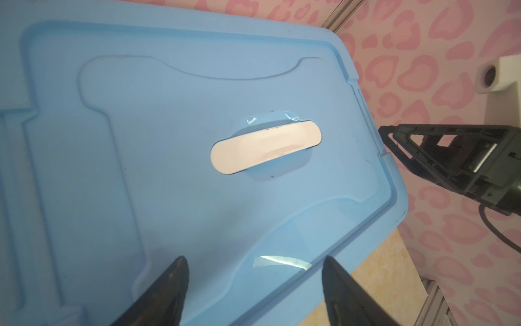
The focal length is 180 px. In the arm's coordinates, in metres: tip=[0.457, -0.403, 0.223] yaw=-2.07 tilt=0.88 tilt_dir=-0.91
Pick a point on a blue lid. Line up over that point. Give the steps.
Blue lid: pixel (169, 113)
Where the gripper would land: (232, 260)
Gap right in the picture ≈ -0.049 m
Gap up in the picture ≈ 0.087 m
Picture right, in the arm's axes = (cos(yaw), sin(yaw)) = (cos(-2.07), sin(-2.07)) = (-0.479, -0.878)
Picture up, in the arm's axes = (-sin(yaw), cos(yaw)) = (0.878, -0.479)
Move = gap right * picture right + gap up * picture up = -0.049 * (-0.479, -0.878) + 0.087 * (0.878, -0.479) = (0.100, 0.001) m
New position = tip + move = (0.457, -0.403) + (0.100, 0.001) = (0.557, -0.402) m
Distance to move = sqrt(0.100^2 + 0.001^2) = 0.100 m
Lined up to begin with (within 0.02 m)? 0.100 >= 0.02, so no
